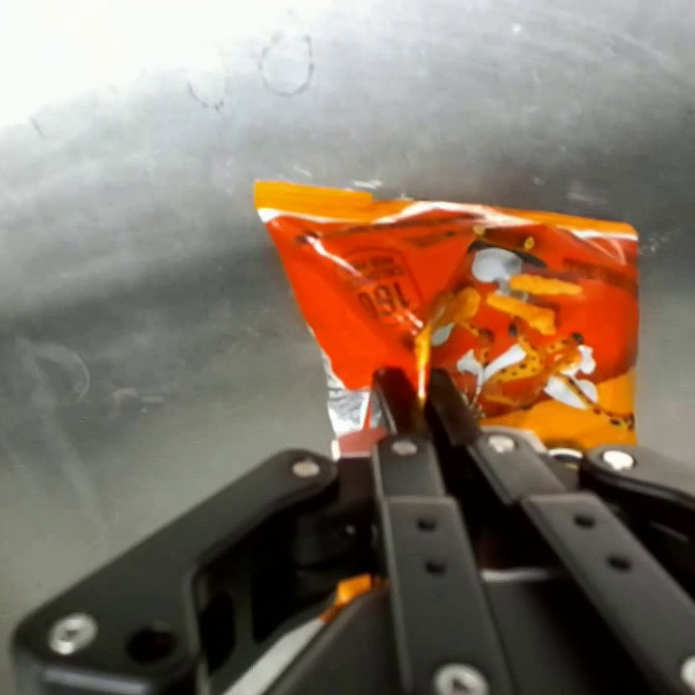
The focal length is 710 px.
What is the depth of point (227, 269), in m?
0.227
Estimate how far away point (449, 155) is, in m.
0.211
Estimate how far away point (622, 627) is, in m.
0.077
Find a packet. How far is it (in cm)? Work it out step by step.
Position in the image: (473, 291)
Edge pixels: (301, 308), (636, 329)
Span in the image = √((636 − 301)² + (329 − 308)²) = 336 px
Real span ≈ 8.2 cm
Distance = focal length × real span ÷ span in the image = 710 × 8.2 ÷ 336 = 17.3 cm
